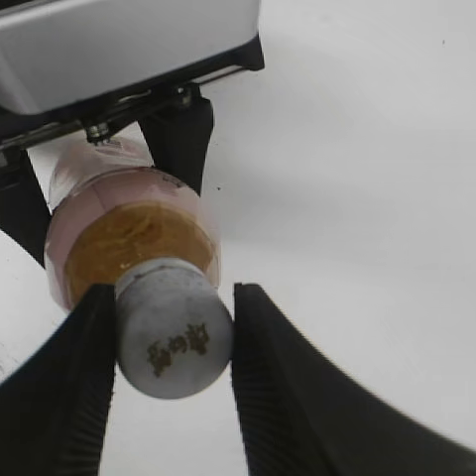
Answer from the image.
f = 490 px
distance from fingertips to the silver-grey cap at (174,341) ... 0.018 m
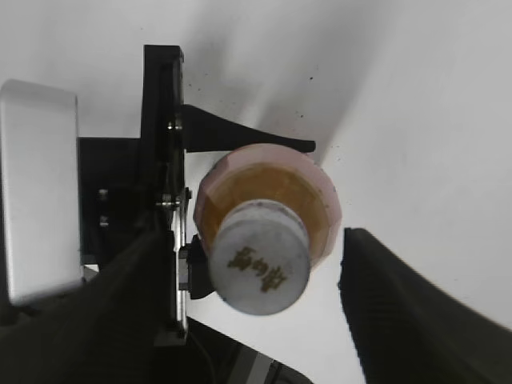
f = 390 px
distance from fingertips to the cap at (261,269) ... 0.019 m
